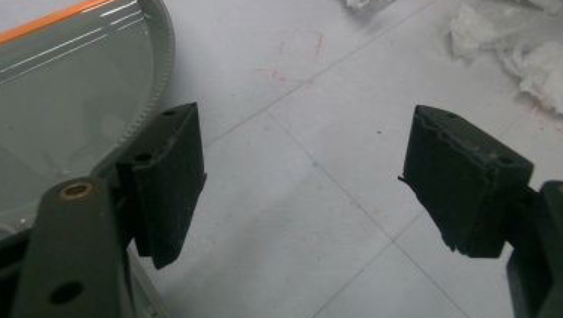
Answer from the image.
(1) Please report the distance between the lens and point x=434, y=159.
1. 197 millimetres
2. 41 millimetres
3. 90 millimetres
Solution: 3.
(2) Please report the distance between the lens and point x=473, y=266.
1. 218 millimetres
2. 86 millimetres
3. 137 millimetres
4. 346 millimetres
Solution: 3.
(3) Please report the distance between the lens and point x=225, y=104.
1. 376 millimetres
2. 176 millimetres
3. 804 millimetres
Solution: 2.
(4) Please report the distance between the lens and point x=149, y=98.
1. 66 millimetres
2. 156 millimetres
3. 102 millimetres
Solution: 2.
(5) Please report the distance between the lens and point x=2, y=246.
1. 194 millimetres
2. 68 millimetres
3. 114 millimetres
4. 40 millimetres
Solution: 2.
